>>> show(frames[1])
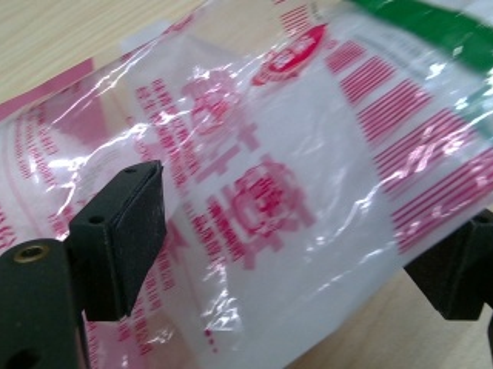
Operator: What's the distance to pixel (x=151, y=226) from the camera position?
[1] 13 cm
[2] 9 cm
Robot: 2
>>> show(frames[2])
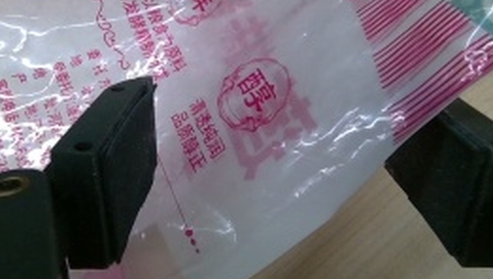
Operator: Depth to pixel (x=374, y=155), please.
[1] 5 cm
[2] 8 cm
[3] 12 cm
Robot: 2
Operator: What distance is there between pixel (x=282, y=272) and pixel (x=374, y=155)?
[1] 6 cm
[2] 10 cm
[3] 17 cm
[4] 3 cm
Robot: 1
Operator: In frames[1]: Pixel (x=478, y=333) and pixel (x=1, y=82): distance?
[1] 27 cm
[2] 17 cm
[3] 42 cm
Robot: 1
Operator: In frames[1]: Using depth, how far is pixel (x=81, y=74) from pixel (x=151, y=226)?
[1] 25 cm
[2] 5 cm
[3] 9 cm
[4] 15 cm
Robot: 4
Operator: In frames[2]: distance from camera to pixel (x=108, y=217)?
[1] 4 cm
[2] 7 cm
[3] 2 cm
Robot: 2
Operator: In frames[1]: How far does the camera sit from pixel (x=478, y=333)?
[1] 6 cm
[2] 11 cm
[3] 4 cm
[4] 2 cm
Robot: 2
